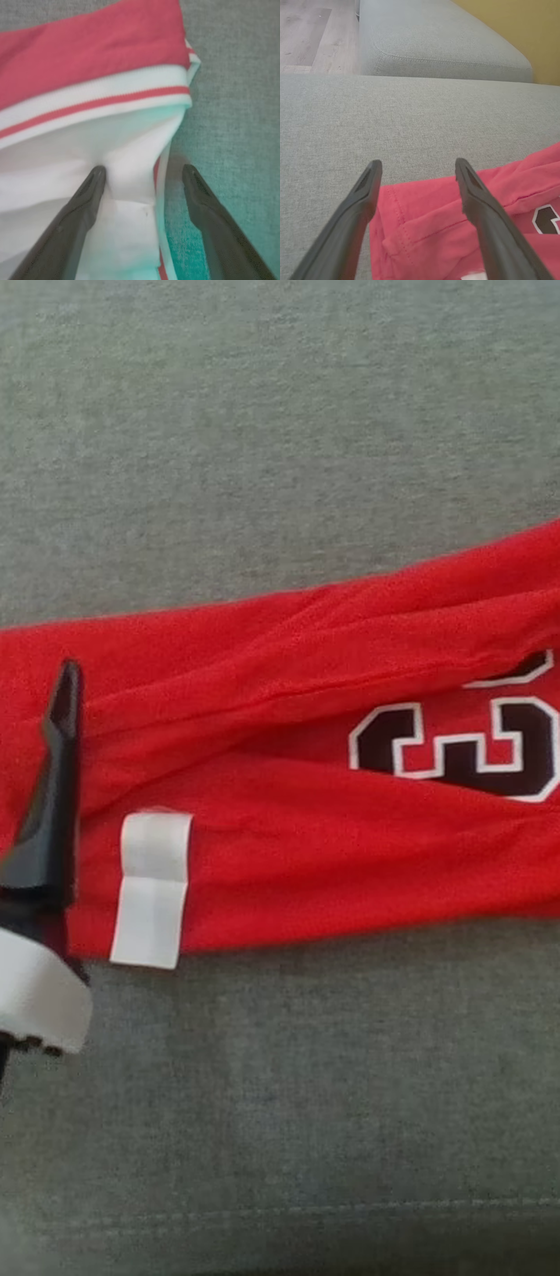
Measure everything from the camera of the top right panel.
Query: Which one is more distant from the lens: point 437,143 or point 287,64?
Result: point 287,64
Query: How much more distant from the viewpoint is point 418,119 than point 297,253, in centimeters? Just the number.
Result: 12.4
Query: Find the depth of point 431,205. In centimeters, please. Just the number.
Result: 14.9
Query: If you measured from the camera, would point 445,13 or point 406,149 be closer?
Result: point 406,149
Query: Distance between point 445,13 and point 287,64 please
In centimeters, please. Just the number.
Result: 85.7
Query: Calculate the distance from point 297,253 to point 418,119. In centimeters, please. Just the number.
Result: 18.4
